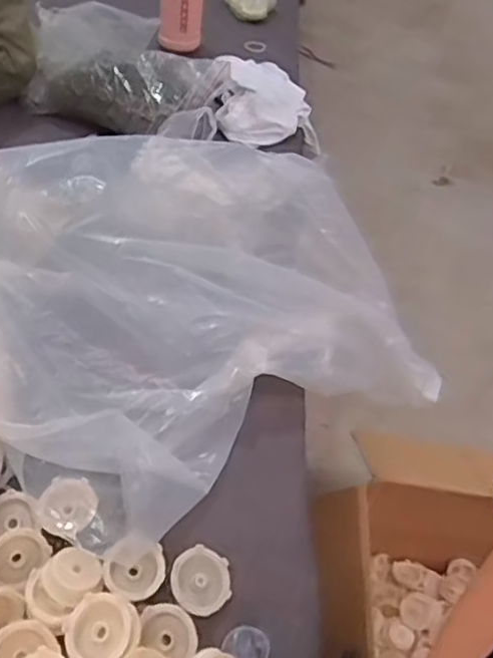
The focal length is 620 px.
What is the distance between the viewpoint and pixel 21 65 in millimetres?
1052

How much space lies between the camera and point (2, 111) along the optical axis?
1.149 meters

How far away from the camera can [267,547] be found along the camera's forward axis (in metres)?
0.620

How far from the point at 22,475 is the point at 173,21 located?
1.162 meters

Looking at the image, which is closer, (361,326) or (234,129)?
(361,326)

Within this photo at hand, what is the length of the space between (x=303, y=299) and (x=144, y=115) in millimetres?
475

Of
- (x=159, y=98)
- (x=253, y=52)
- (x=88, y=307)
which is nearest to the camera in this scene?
(x=88, y=307)

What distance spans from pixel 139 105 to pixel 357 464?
1010mm

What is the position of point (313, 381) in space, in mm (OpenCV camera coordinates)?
(76, 58, 724)

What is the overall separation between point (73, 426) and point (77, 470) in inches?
1.86

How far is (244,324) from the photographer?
703 millimetres

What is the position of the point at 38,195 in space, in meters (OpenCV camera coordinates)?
(-0.250, -0.161, 0.718)

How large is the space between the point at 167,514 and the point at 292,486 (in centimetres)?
14.5

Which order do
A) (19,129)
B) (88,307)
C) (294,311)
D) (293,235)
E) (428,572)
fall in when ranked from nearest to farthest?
(88,307) → (294,311) → (293,235) → (19,129) → (428,572)

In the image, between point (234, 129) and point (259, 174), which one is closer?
point (259, 174)

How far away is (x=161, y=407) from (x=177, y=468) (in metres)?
0.077

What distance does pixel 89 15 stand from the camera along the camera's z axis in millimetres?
1238

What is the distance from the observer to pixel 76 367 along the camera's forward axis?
0.698 metres

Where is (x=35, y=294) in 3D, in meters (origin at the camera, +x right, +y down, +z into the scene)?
(-0.243, -0.041, 0.699)

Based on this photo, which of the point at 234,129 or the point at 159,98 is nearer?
the point at 159,98

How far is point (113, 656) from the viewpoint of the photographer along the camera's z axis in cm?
51.6

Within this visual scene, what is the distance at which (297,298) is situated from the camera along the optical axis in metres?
0.785

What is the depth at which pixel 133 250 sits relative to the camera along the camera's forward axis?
0.706m
